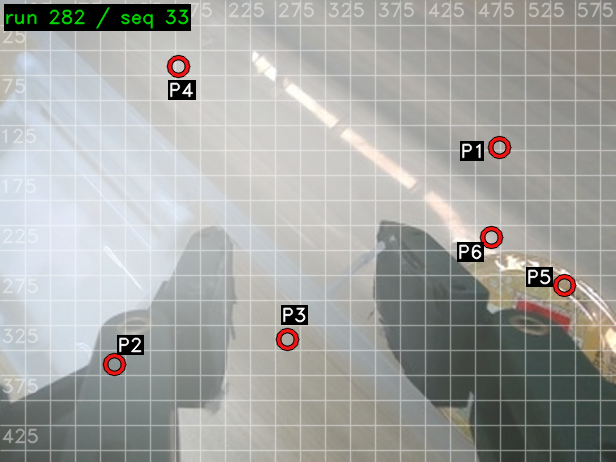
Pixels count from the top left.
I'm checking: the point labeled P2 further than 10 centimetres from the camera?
no
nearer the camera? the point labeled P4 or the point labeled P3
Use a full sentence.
Of the point labeled P4 and the point labeled P3, nearest the camera position is the point labeled P3.
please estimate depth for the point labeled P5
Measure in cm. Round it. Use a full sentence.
The point labeled P5 appears at a camera distance of 15 centimetres.
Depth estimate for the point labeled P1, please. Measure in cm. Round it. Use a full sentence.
The point labeled P1 sits 20 centimetres from the camera.
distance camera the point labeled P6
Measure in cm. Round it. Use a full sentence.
The distance between the lens and the point labeled P6 is 19 centimetres.
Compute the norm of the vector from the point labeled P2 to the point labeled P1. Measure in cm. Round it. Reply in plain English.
Straight-line distance, the point labeled P2 to the point labeled P1: 19 centimetres.
